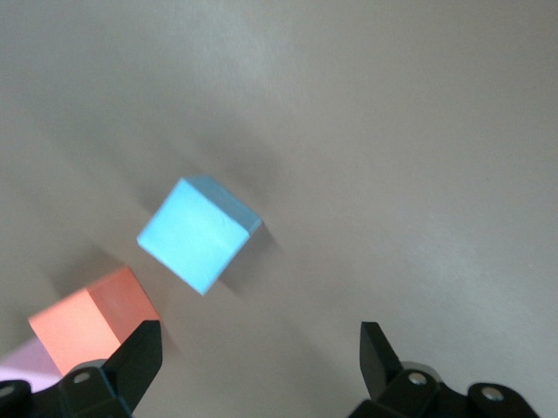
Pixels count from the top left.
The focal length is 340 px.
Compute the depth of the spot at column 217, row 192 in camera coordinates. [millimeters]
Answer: approximately 268 millimeters
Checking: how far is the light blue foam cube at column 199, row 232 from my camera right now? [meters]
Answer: approximately 0.240 meters
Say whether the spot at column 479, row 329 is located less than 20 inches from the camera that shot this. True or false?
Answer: true
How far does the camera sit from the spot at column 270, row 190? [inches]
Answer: approximately 11.4 inches
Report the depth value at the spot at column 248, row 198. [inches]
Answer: approximately 11.6 inches
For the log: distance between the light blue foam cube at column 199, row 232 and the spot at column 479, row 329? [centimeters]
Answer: approximately 25.5 centimeters
